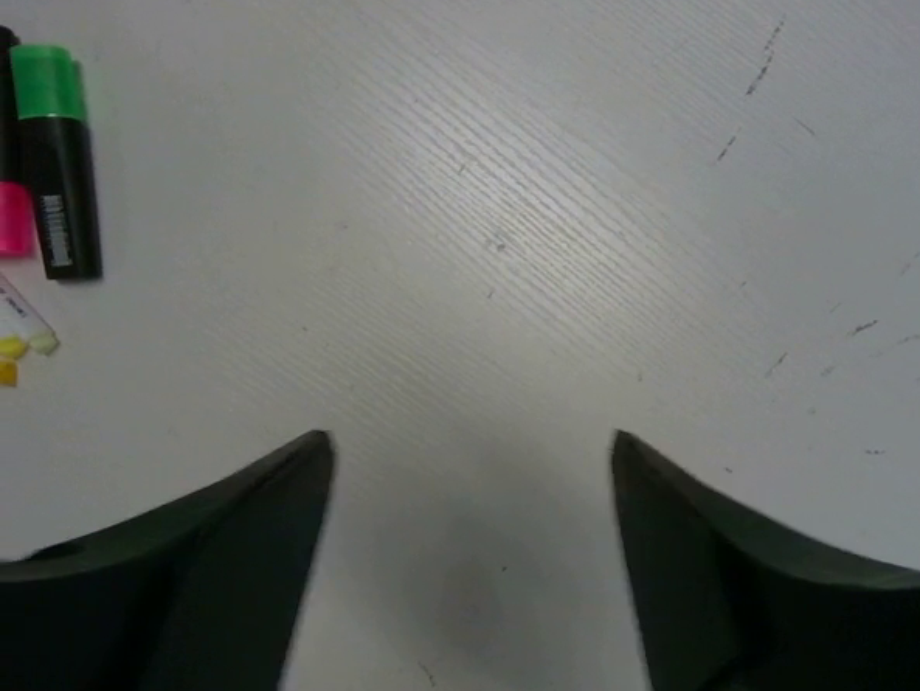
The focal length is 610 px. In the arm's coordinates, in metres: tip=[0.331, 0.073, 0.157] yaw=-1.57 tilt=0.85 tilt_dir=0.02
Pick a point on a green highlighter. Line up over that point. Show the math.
Green highlighter: at (53, 131)
Going straight down, the gripper lands at: (490, 399)
Gap right in the picture ≈ -0.201 m
Gap up in the picture ≈ 0.123 m
Picture right, in the arm's axes = (cos(yaw), sin(yaw)) = (cos(-1.57), sin(-1.57)) = (0.001, -1.000)
Picture up, in the arm's axes = (-sin(yaw), cos(yaw)) = (1.000, 0.001)
Move = gap right × picture right + gap up × picture up = -0.201 × (0.001, -1.000) + 0.123 × (1.000, 0.001) = (0.123, 0.201) m
New position = tip + move = (0.331, 0.073) + (0.123, 0.201) = (0.454, 0.274) m
Length of the move = √(0.123² + 0.201²) = 0.236 m
Lined up before the move (within 0.02 m)? 0.236 ≥ 0.02, so no
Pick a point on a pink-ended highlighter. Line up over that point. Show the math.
Pink-ended highlighter: at (16, 197)
Going straight down, the gripper lands at: (490, 399)
Gap right in the picture ≈ -0.224 m
Gap up in the picture ≈ 0.095 m
Picture right, in the arm's axes = (cos(yaw), sin(yaw)) = (cos(-1.57), sin(-1.57)) = (0.001, -1.000)
Picture up, in the arm's axes = (-sin(yaw), cos(yaw)) = (1.000, 0.001)
Move = gap right × picture right + gap up × picture up = -0.224 × (0.001, -1.000) + 0.095 × (1.000, 0.001) = (0.095, 0.224) m
New position = tip + move = (0.331, 0.073) + (0.095, 0.224) = (0.426, 0.297) m
Length of the move = √(0.095² + 0.224²) = 0.243 m
Lined up before the move (within 0.02 m)? 0.243 ≥ 0.02, so no
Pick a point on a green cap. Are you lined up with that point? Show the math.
Green cap: at (47, 72)
Going straight down, the gripper lands at: (490, 399)
Gap right in the picture ≈ -0.202 m
Gap up in the picture ≈ 0.149 m
Picture right, in the arm's axes = (cos(yaw), sin(yaw)) = (cos(-1.57), sin(-1.57)) = (0.001, -1.000)
Picture up, in the arm's axes = (-sin(yaw), cos(yaw)) = (1.000, 0.001)
Move = gap right × picture right + gap up × picture up = -0.202 × (0.001, -1.000) + 0.149 × (1.000, 0.001) = (0.149, 0.202) m
New position = tip + move = (0.331, 0.073) + (0.149, 0.202) = (0.480, 0.275) m
Length of the move = √(0.149² + 0.202²) = 0.251 m
Lined up (within 0.02 m)? 0.251 ≥ 0.02, so no
